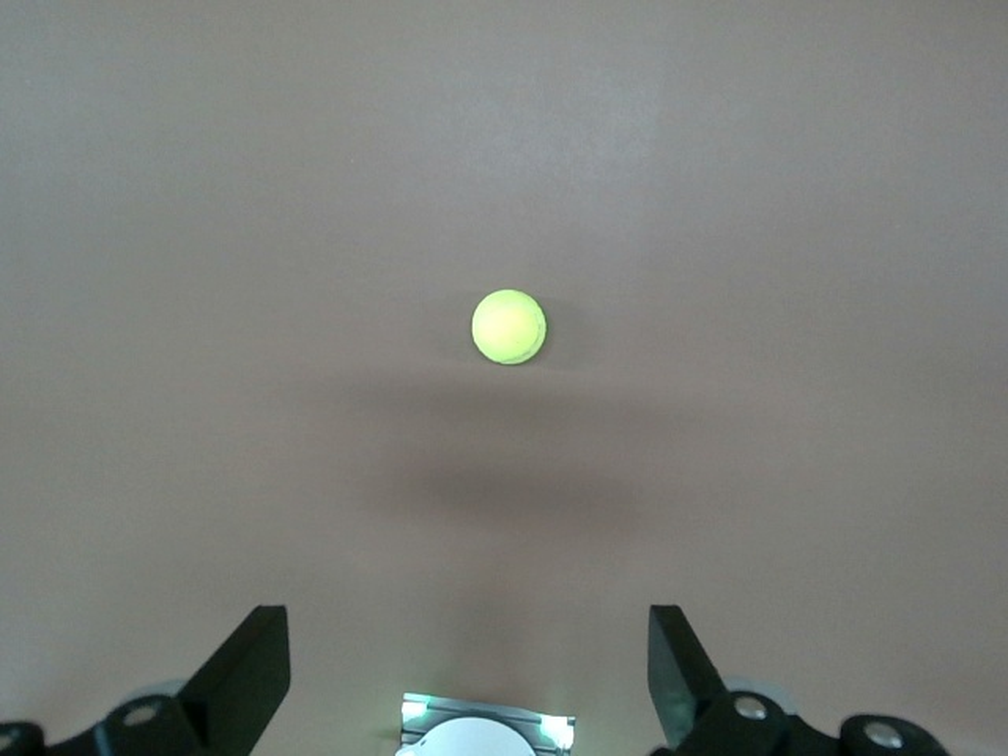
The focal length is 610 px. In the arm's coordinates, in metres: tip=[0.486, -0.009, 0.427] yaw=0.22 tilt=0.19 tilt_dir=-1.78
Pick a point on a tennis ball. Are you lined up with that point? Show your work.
Tennis ball: pixel (509, 322)
Going straight down, the gripper lands at: (530, 344)
Gap right in the image ≈ -0.017 m
Gap up in the image ≈ 0.020 m
Image right, in the arm's axes = (cos(yaw), sin(yaw)) = (cos(0.22), sin(0.22)) = (0.976, 0.218)
Image up, in the arm's axes = (-sin(yaw), cos(yaw)) = (-0.218, 0.976)
Move = gap right · image right + gap up · image up = -0.017 · (0.976, 0.218) + 0.020 · (-0.218, 0.976) = (-0.021, 0.016) m
New position = tip + move = (0.486, -0.009) + (-0.021, 0.016) = (0.465, 0.007) m
Distance to move = √((-0.021)² + 0.016²) = 0.026 m
Lined up (within 0.02 m)? 0.026 ≥ 0.02, so no
